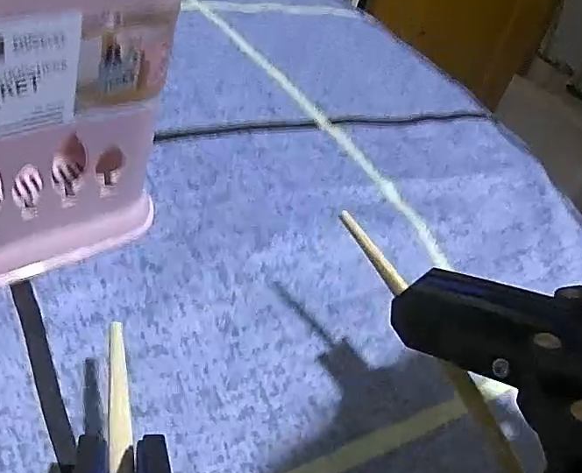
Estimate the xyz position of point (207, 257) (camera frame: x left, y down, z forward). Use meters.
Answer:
(0.030, 0.008, 0.189)

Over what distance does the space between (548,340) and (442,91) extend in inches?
11.34

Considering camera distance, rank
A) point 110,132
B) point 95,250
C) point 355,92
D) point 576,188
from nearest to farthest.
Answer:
point 110,132 < point 95,250 < point 355,92 < point 576,188

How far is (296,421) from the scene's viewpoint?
0.515 ft

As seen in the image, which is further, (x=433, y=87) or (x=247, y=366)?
(x=433, y=87)

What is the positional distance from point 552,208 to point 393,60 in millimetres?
158

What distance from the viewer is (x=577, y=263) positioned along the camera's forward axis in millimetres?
284

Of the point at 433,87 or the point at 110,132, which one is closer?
the point at 110,132

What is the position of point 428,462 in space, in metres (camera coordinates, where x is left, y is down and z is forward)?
(-0.049, 0.071, 0.164)

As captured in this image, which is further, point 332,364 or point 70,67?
point 332,364

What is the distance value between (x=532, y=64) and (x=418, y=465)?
11.528ft

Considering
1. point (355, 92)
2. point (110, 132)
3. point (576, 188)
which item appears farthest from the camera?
point (576, 188)

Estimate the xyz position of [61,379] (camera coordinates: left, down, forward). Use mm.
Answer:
(64, 40, 138)

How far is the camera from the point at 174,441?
0.456ft

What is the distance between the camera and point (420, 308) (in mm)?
146

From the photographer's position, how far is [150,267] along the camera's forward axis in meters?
0.18

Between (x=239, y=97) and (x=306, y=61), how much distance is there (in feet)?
0.27

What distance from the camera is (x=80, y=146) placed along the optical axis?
0.15 m

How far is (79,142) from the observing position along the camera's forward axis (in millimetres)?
146

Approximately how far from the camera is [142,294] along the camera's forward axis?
0.17m

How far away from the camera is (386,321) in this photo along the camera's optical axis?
0.20 meters

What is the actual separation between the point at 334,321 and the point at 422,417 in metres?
0.05

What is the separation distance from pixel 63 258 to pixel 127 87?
2.46 inches
